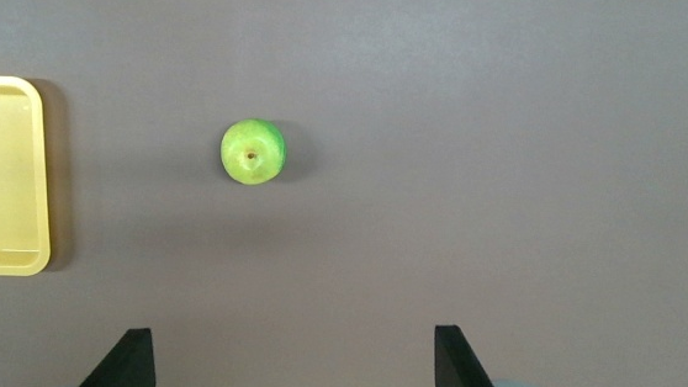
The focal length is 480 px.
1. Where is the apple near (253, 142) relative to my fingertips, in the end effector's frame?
left: 7.1 cm; up: 3.6 cm; forward: 41.1 cm
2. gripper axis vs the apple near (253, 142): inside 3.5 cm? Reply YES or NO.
NO
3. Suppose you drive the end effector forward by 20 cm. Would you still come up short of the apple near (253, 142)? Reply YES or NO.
YES
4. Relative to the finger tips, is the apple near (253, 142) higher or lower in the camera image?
higher
